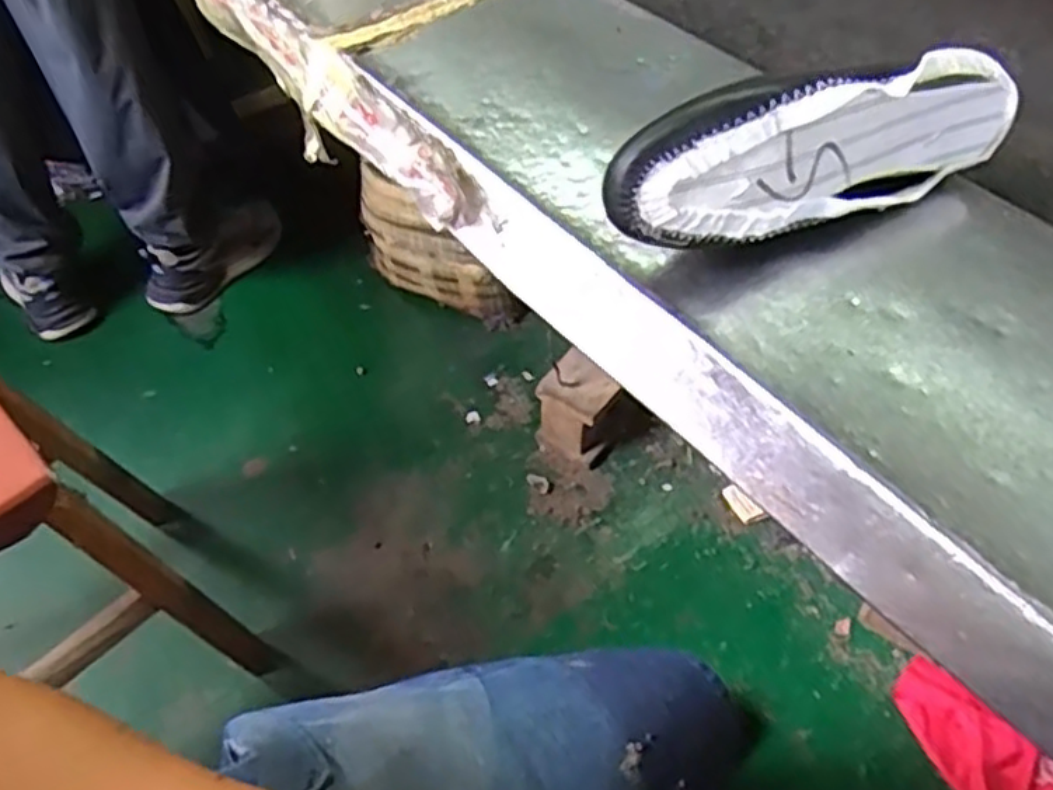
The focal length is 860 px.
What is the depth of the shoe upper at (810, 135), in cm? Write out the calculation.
Edges: (602, 199), (1020, 92)
Real span ≈ 23.6 cm
Span in the image = sqrt((1020 - 602)^2 + (199 - 92)^2) = 431 px
Depth = focal length * real span / span in the image = 860 * 23.6 / 431 = 47.1 cm
